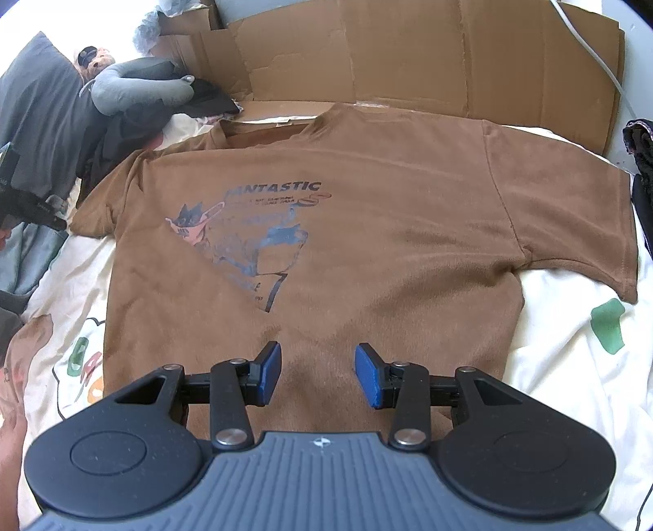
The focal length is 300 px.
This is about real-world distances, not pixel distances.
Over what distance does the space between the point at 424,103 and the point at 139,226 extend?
18.47 inches

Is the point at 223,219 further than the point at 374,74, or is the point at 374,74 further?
the point at 374,74

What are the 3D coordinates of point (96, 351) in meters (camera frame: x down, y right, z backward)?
(0.077, -0.233, -0.243)

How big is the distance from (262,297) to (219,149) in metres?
0.300

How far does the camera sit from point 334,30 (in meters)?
0.405

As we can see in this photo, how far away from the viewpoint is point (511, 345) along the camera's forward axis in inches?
6.63

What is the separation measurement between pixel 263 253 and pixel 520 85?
410 mm

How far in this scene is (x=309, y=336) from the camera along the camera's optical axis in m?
0.204

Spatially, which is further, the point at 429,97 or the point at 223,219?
the point at 429,97

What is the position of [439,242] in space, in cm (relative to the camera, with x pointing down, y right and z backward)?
(-2.7, 9.4, -23.2)

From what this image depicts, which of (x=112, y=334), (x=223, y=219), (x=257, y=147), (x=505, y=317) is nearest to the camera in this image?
(x=505, y=317)

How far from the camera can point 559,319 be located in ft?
0.545

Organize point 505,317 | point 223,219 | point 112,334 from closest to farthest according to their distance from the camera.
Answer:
point 505,317 → point 112,334 → point 223,219

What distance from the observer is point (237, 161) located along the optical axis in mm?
383

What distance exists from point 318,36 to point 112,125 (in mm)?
459

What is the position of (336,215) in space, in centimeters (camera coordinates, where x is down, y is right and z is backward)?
(-5.6, 1.3, -27.4)

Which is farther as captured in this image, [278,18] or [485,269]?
[278,18]

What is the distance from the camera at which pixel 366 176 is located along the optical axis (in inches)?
11.88

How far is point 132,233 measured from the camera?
33.2 centimetres

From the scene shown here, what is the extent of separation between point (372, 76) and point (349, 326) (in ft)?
1.487

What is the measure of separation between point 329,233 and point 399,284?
8.1cm

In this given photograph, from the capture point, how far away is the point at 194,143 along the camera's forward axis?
44.6 cm

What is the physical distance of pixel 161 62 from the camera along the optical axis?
585 millimetres
